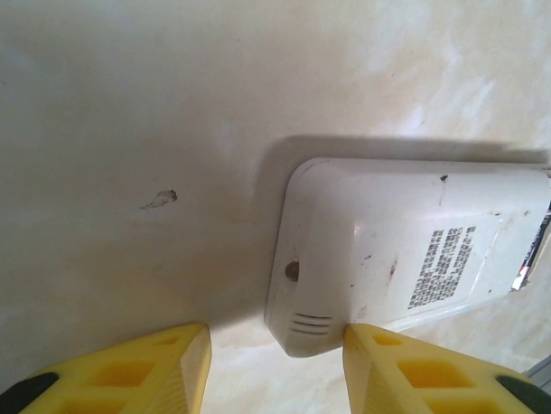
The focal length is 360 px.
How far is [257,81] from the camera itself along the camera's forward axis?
7.4cm

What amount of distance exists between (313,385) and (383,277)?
59 millimetres

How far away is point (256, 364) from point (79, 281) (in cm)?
5.9

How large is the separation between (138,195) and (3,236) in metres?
0.024

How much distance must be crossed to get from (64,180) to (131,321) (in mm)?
35

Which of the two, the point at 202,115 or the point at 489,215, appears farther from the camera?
the point at 489,215

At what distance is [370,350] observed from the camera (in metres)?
0.074

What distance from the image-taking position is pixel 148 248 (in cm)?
7.6

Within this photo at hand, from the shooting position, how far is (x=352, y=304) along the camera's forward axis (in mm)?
88

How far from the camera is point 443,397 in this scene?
0.059 meters

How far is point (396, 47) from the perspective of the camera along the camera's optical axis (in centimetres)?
8.8

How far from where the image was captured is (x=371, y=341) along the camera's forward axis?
0.257 ft

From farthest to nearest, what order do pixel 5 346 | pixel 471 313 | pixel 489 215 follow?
pixel 471 313, pixel 489 215, pixel 5 346

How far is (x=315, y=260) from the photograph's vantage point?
0.268 ft

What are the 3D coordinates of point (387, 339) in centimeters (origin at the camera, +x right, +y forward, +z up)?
(2.5, 8.1, -3.0)

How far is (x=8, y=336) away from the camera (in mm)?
68

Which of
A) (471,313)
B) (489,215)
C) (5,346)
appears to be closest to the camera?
(5,346)

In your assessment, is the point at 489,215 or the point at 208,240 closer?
the point at 208,240

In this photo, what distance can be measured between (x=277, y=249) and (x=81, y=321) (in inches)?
1.84

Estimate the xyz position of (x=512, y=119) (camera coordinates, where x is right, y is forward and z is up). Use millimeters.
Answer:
(82, 123, 30)

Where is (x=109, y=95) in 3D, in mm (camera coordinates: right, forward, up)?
(-29, 62, 20)

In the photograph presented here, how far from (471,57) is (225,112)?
0.076m

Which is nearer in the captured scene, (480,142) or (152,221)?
(152,221)
